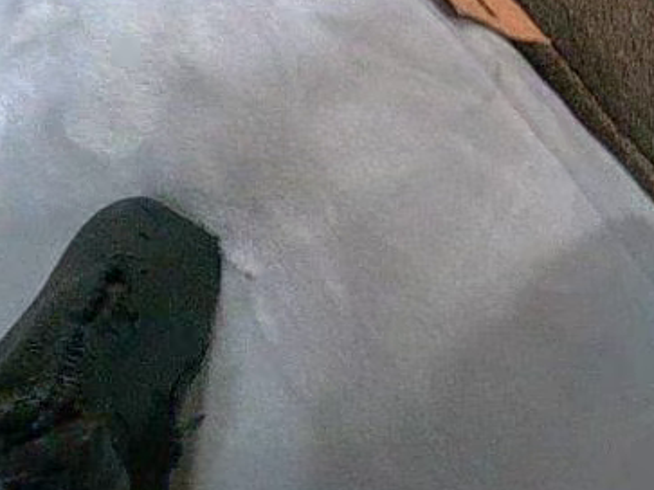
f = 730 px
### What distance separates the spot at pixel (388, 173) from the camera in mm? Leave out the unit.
100

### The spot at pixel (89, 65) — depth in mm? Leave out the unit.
107

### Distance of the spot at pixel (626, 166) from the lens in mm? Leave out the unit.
131

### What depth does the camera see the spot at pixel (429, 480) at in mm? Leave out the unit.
91

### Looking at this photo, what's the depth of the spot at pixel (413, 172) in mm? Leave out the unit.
100

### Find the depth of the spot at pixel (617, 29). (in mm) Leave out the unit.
135

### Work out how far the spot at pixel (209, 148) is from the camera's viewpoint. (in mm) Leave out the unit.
102

